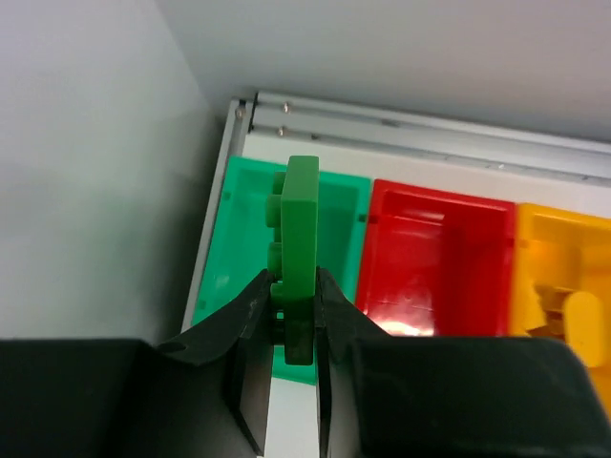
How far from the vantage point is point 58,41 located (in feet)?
0.743

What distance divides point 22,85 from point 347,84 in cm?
28.7

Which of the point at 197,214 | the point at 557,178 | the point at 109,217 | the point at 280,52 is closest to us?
the point at 109,217

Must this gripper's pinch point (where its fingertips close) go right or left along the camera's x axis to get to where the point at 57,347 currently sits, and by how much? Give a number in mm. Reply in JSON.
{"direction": "left", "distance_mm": 17}

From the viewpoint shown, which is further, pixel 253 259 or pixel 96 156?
pixel 253 259

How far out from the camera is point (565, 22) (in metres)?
0.272

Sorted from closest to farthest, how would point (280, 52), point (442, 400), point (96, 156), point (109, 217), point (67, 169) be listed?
point (442, 400), point (67, 169), point (96, 156), point (109, 217), point (280, 52)

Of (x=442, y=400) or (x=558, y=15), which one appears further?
(x=558, y=15)

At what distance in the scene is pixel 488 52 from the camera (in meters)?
0.315

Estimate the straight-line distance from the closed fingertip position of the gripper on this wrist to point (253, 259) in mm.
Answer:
224

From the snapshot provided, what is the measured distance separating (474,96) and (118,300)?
40.2 centimetres

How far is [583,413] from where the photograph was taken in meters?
0.030

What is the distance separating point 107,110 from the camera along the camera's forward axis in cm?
28.4

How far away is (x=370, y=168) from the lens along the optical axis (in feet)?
1.290

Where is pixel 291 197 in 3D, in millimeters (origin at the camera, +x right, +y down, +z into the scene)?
(-4, -10, 102)

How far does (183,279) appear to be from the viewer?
0.488 m

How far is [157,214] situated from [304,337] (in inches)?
12.76

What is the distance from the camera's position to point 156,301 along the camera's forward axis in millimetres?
421

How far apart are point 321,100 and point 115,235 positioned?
260 mm

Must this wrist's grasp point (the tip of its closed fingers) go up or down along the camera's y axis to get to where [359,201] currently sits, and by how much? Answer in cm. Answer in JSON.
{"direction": "up", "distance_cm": 4.3}

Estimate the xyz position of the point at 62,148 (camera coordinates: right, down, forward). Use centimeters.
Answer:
(-16.3, -5.7, 24.5)

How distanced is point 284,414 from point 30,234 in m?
0.258

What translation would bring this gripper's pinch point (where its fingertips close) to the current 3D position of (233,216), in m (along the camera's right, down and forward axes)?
(-0.057, -0.031, 0.164)

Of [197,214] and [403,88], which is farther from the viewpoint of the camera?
[197,214]

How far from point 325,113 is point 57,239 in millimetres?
293

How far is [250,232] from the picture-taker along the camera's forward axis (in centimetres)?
37.2

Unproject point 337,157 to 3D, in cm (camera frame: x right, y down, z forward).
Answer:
(3.1, -8.1, 39.7)
